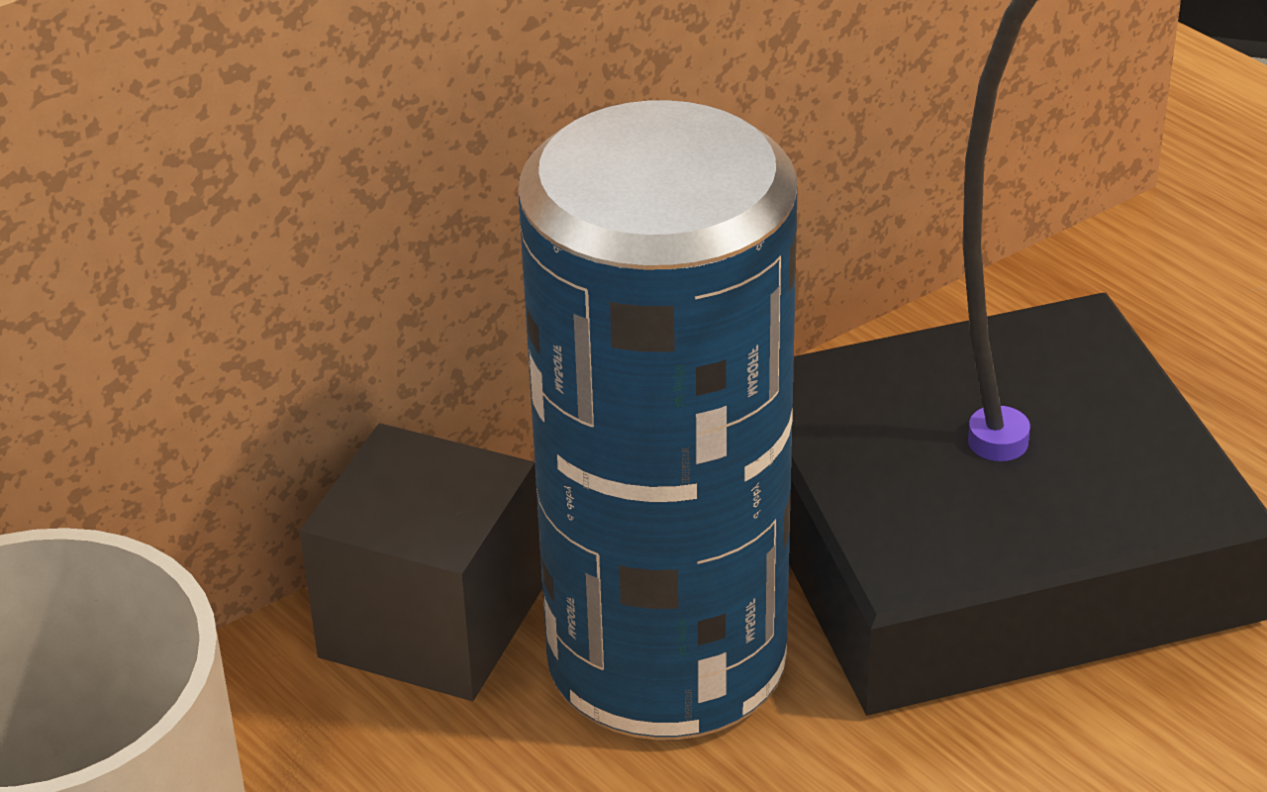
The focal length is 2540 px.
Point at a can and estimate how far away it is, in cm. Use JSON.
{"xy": [661, 411], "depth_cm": 48.5}
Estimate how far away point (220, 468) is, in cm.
55.3
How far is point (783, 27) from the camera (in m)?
0.584
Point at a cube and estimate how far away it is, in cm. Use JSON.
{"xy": [424, 560], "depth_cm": 53.8}
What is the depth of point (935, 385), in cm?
59.2
